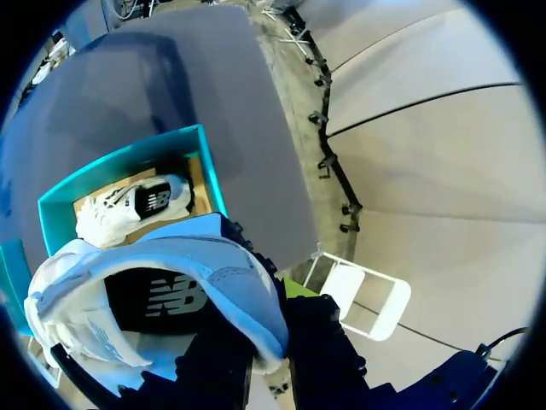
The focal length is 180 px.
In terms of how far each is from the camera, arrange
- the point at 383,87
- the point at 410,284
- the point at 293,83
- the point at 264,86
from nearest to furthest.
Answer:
the point at 264,86, the point at 383,87, the point at 410,284, the point at 293,83

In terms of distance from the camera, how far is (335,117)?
1.213 metres

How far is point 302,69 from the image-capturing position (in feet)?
4.433

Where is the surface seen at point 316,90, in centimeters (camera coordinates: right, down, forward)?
(43.0, -111.8, 140.6)

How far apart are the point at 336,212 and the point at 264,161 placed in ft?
4.034

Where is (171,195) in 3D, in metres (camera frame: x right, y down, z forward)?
(-0.146, -0.020, 0.233)

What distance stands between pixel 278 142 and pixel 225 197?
19.0 cm

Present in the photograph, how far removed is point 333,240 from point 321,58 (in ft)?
6.114

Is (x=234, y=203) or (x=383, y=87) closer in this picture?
(x=234, y=203)

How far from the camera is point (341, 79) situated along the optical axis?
1.199m

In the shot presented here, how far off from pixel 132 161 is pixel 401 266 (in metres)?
1.493

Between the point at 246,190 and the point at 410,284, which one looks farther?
the point at 410,284

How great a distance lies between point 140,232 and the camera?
30.8 cm

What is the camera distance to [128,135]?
11.39 inches

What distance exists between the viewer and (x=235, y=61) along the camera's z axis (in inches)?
14.75

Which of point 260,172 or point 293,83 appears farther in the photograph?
point 293,83

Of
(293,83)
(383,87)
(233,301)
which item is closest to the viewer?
(233,301)

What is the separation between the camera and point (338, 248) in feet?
4.975

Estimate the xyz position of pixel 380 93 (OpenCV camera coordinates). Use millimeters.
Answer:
(687, -731, 813)

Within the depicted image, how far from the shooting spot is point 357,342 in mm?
1124

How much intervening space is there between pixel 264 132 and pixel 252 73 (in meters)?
0.195

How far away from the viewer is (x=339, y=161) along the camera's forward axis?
4.391 feet

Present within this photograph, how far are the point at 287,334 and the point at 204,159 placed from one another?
0.250 metres
